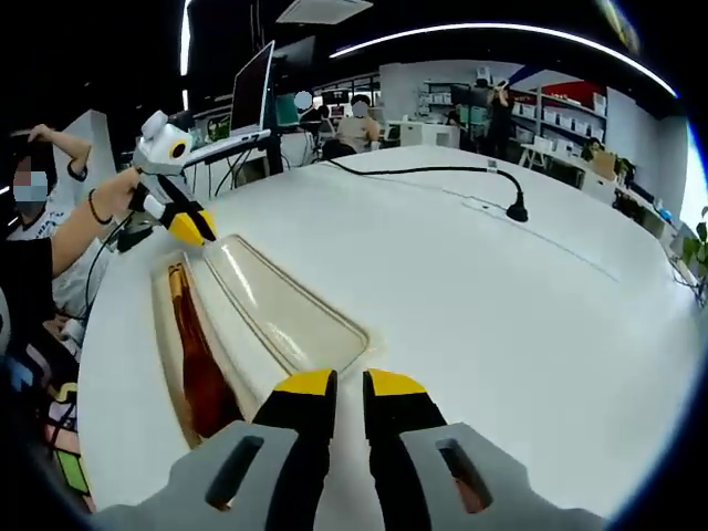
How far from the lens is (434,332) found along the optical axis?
0.147 metres

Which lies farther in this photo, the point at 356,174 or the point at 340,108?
the point at 340,108

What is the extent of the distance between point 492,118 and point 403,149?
317.1cm

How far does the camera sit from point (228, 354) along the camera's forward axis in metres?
0.140

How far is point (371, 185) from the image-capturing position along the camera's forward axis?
0.405 m

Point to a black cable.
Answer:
(443, 169)

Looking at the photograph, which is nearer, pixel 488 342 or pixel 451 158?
pixel 488 342

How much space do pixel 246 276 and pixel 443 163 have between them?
566 millimetres

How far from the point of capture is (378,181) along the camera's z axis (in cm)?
42.0

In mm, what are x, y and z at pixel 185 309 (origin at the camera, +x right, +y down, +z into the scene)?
(-142, 38, 162)

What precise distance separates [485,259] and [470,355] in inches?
4.61

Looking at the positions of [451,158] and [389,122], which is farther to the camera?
[389,122]

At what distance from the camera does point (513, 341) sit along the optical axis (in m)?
0.130

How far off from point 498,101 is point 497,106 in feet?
0.401

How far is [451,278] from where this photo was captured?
190 mm

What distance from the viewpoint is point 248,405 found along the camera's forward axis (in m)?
0.110

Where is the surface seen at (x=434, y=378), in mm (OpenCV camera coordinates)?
(49, 67, 120)

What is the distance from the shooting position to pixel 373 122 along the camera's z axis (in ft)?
6.756
